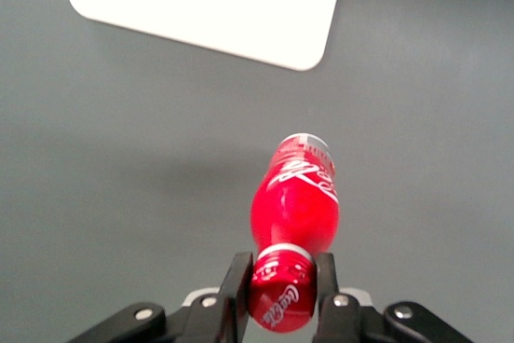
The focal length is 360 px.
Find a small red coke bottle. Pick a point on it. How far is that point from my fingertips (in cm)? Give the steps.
Where the fingertips would meet: at (279, 273), depth ≈ 15.5 cm
Small red coke bottle: at (294, 213), depth ≈ 17.0 cm
Ahead = object depth − fingertip depth = 17.0 − 15.5 = 1.5 cm
Right of the fingertips ≈ 0.6 cm
Down from the fingertips ≈ -2.3 cm
Distance = √(ahead² + right² + down²) = √(1.5² + 0.6² + (-2.3)²) = 2.8 cm
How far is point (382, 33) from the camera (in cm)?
52.9
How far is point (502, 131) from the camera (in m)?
0.56
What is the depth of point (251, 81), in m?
0.54
